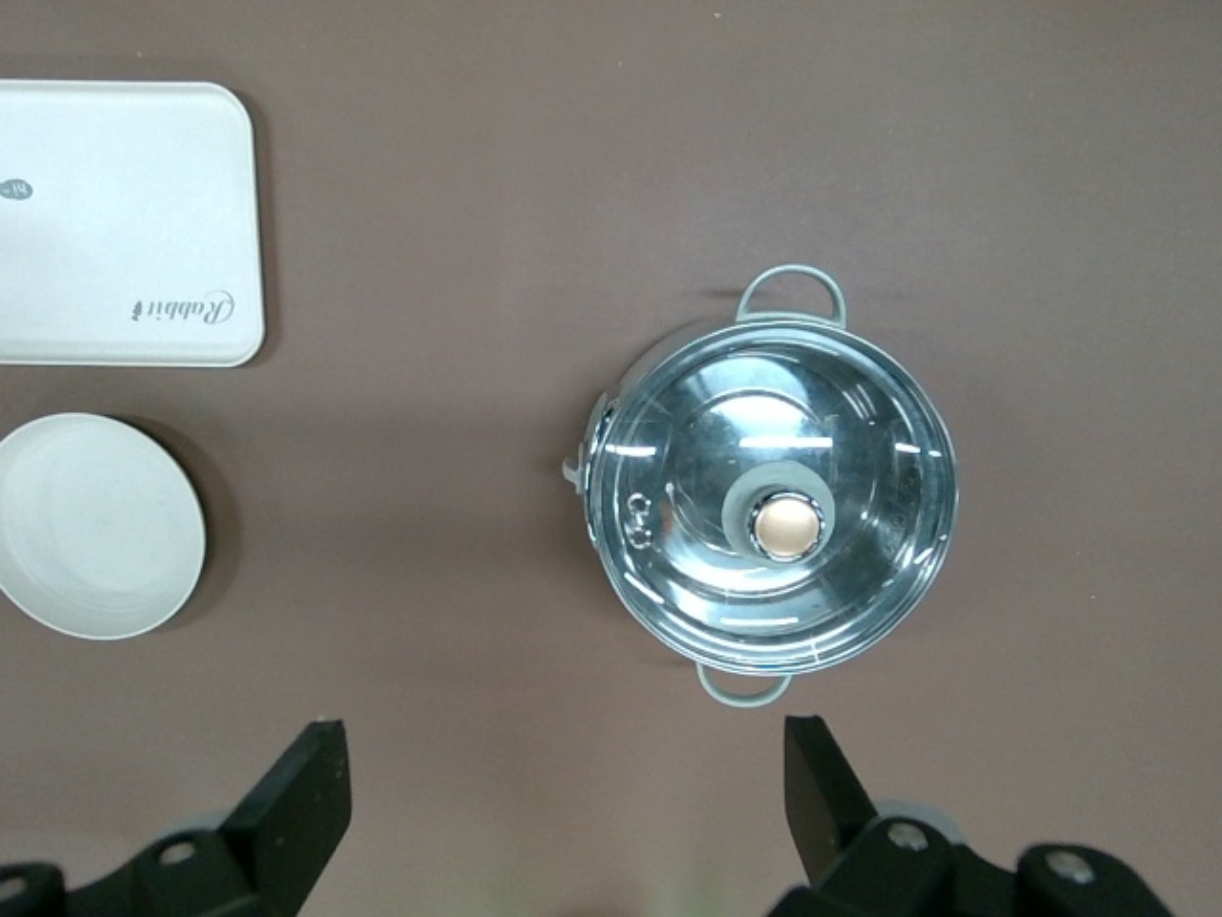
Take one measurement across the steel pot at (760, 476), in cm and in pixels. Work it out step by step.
Physical size ≈ 24.1 cm
Edge pixels: (622, 601), (914, 382)
Apparent size = √((914 − 622)² + (601 − 382)²) = 365 px
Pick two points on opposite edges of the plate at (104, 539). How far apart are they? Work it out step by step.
Physical size ≈ 19.6 cm
Edge pixels: (103, 417), (103, 639)
Apparent size = 639 − 417 = 222 px
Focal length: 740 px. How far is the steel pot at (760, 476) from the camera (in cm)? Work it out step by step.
Distance = focal length × physical size / apparent size = 740 × 24.1 / 365 = 48.9 cm
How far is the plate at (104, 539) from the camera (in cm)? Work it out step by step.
Distance = focal length × physical size / apparent size = 740 × 19.6 / 222 = 65.3 cm
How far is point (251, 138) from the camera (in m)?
0.576
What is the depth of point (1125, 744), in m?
0.649
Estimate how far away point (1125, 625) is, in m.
0.629
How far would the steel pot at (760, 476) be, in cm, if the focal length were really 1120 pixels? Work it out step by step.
Distance = focal length × physical size / apparent size = 1120 × 24.1 / 365 = 74.0 cm
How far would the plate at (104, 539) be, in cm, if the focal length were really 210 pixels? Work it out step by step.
Distance = focal length × physical size / apparent size = 210 × 19.6 / 222 = 18.5 cm
